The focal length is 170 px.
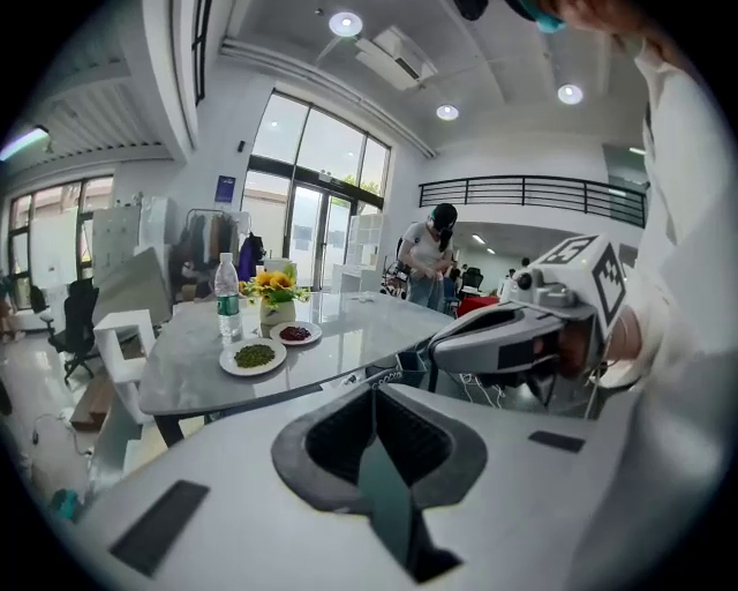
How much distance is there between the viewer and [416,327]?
0.698 m

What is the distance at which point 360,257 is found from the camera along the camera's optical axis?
3.817 metres

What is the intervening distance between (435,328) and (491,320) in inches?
22.73

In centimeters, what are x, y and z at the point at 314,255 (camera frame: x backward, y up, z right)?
(-384.5, 93.8, -132.5)

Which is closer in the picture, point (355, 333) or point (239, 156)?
point (355, 333)

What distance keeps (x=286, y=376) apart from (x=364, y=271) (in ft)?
9.947

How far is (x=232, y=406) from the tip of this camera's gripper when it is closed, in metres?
0.299

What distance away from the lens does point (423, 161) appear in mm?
4810

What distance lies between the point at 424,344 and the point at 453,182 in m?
5.470

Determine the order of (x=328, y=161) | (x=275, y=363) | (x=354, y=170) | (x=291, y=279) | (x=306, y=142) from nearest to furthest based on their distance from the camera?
(x=275, y=363) < (x=291, y=279) < (x=306, y=142) < (x=328, y=161) < (x=354, y=170)

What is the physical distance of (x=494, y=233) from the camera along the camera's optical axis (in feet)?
14.035

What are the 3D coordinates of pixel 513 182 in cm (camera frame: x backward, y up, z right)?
(-309.2, 277.5, 346.7)

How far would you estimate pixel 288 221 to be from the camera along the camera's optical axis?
3.271 m

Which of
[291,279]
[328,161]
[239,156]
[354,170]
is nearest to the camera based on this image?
[291,279]

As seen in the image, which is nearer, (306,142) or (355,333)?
(355,333)

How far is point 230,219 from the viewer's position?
7.018ft

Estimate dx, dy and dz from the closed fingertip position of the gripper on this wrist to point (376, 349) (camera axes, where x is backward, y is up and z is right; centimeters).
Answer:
(-37.6, -9.8, 0.6)

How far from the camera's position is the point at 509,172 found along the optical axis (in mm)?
3121

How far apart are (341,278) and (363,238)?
3.282 ft

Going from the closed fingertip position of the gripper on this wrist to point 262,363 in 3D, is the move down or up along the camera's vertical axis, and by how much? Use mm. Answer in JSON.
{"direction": "down", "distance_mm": 92}

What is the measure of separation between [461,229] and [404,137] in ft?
10.627

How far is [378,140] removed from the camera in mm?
3952

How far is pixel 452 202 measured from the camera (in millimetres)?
4370

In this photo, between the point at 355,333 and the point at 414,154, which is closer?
the point at 355,333

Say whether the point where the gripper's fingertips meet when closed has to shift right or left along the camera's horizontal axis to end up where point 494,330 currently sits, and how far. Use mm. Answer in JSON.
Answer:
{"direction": "right", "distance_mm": 80}

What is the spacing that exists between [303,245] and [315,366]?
12.357 feet

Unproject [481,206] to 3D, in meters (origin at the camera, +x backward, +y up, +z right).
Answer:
(-3.769, 2.336, 2.832)
